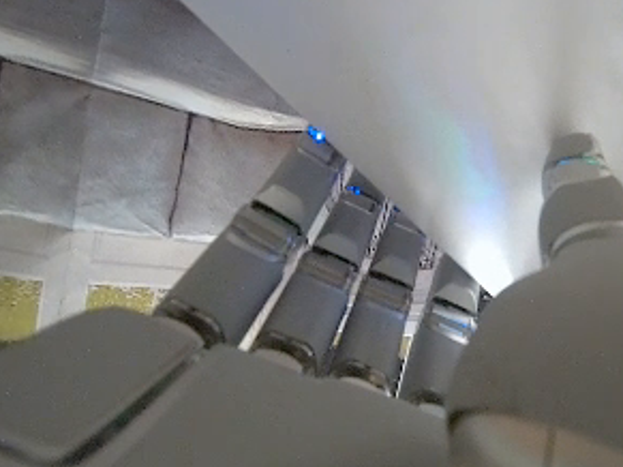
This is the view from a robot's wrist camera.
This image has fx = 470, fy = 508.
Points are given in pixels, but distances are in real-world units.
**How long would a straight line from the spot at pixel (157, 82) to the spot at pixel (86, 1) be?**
About 92 millimeters, straight-line.

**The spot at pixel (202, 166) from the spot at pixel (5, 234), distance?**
About 207 millimeters, straight-line.

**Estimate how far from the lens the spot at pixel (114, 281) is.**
That's 630 millimeters.

